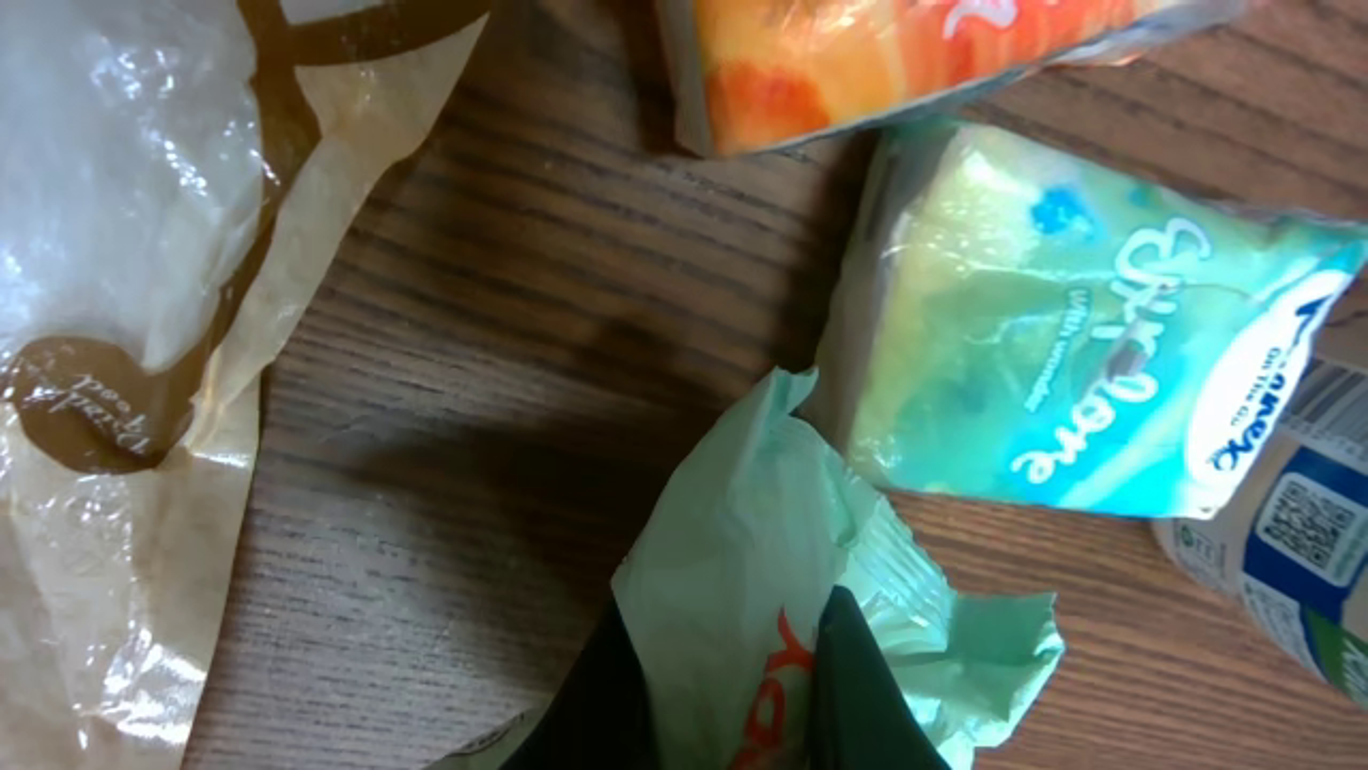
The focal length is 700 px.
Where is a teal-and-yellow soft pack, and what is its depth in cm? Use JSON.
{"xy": [1069, 321], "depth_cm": 9.4}
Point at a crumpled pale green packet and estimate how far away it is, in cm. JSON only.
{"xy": [736, 525], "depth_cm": 7.9}
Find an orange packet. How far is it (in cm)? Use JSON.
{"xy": [898, 52], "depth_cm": 7.6}
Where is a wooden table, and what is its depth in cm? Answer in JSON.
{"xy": [492, 366], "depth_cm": 11.3}
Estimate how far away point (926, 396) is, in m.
0.097
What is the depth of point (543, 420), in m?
0.118
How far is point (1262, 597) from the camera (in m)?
0.119
